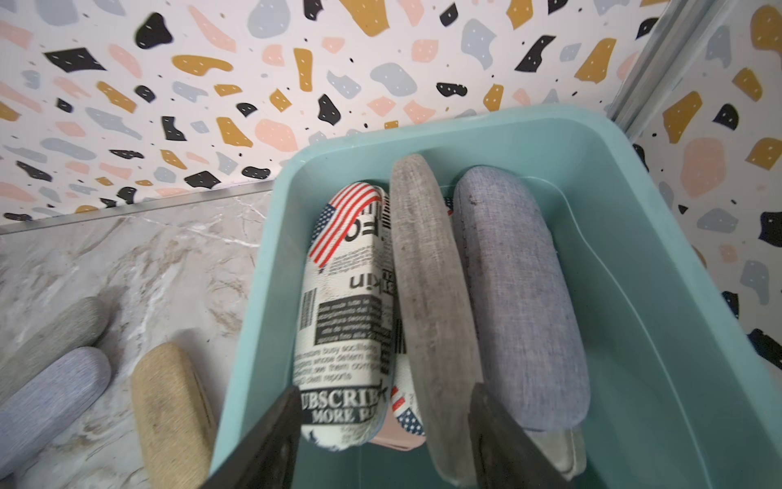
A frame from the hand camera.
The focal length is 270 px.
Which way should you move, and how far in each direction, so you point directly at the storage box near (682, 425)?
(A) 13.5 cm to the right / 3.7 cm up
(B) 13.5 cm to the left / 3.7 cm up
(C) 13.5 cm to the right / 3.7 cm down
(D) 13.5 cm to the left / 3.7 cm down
C
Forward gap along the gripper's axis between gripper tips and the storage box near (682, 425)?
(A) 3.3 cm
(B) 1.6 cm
B
